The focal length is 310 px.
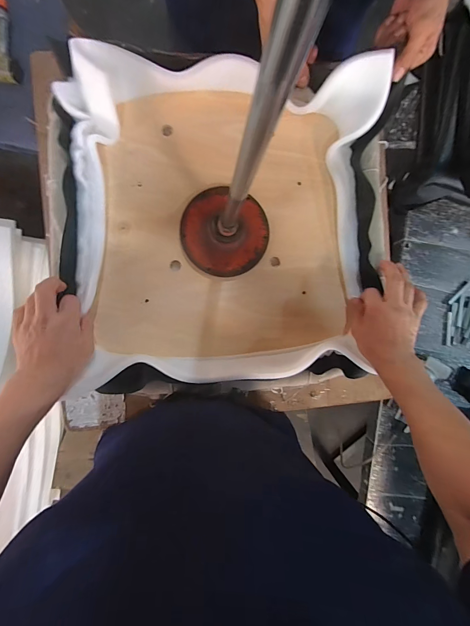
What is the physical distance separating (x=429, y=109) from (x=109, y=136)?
0.864 metres

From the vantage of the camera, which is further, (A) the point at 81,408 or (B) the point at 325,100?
(A) the point at 81,408

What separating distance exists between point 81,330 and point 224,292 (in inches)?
8.96

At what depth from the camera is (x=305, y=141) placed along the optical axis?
1.774 ft

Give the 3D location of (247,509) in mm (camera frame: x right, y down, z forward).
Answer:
(20, 313, 493)

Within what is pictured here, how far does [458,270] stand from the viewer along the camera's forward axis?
0.908 metres

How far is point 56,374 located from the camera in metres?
0.414

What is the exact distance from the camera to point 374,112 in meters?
0.474

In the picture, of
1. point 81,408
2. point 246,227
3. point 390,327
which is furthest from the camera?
point 81,408

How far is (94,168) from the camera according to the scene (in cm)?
47.7

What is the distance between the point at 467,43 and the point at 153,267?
92.1 cm

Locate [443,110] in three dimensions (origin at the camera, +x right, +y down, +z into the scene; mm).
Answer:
(537, -523, 785)

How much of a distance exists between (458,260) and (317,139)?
2.123 feet

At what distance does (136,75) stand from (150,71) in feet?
0.070

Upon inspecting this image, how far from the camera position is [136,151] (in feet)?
1.676

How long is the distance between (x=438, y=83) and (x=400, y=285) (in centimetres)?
73.7

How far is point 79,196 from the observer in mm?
482

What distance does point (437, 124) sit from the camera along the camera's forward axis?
2.633ft

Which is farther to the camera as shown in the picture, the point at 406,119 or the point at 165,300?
the point at 406,119

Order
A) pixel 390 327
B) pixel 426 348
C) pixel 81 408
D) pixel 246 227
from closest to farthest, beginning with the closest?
pixel 390 327, pixel 246 227, pixel 81 408, pixel 426 348

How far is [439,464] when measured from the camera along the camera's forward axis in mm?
365

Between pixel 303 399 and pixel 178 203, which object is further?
pixel 303 399

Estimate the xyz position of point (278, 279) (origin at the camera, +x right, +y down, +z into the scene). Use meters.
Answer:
(0.075, -0.058, 0.538)
